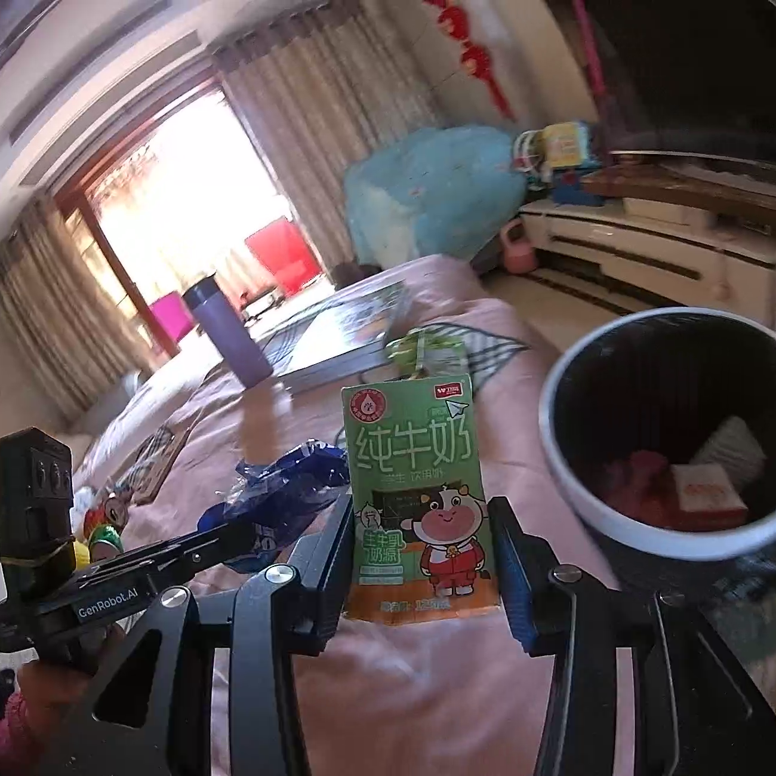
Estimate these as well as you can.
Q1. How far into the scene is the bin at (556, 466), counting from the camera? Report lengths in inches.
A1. 7.2

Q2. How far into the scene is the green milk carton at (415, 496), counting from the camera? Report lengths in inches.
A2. 4.2

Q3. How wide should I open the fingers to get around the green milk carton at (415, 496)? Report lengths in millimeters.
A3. 40

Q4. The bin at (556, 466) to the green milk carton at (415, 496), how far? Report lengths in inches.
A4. 4.1

